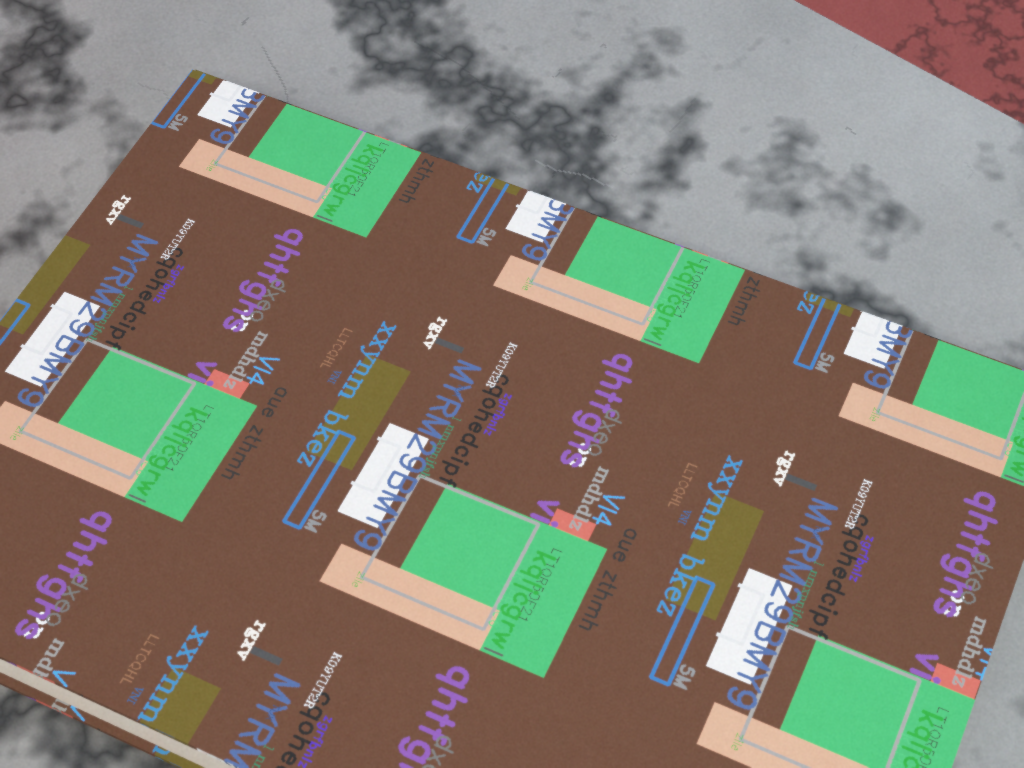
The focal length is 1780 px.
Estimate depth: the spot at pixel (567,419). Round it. Somewhere near 29 centimeters.
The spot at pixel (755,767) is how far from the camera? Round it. Looks like 26 centimeters.
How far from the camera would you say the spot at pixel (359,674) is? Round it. 27 centimeters, roughly.
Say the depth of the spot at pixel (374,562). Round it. I'd say 28 centimeters.
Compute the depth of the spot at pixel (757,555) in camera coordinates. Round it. Roughly 28 centimeters.
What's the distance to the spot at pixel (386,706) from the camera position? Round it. 26 centimeters.
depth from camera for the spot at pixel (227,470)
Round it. The camera is 29 centimeters from the spot at pixel (227,470).
